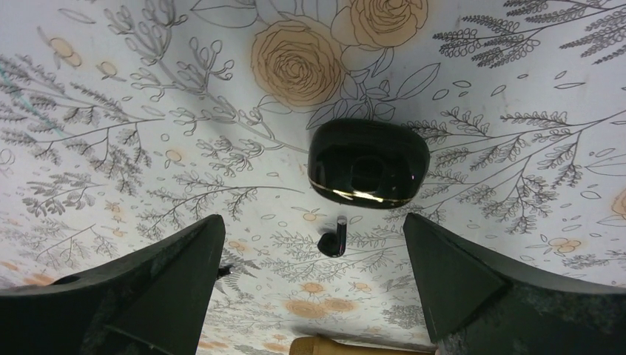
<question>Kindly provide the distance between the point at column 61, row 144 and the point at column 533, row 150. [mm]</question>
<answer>258 millimetres</answer>
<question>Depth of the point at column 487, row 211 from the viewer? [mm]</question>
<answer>175 millimetres</answer>
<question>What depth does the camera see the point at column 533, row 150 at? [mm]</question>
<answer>141 millimetres</answer>
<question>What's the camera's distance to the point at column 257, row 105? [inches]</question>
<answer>5.9 inches</answer>
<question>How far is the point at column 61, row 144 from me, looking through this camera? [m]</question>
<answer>0.195 metres</answer>
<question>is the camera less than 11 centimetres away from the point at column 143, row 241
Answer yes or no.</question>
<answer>no</answer>
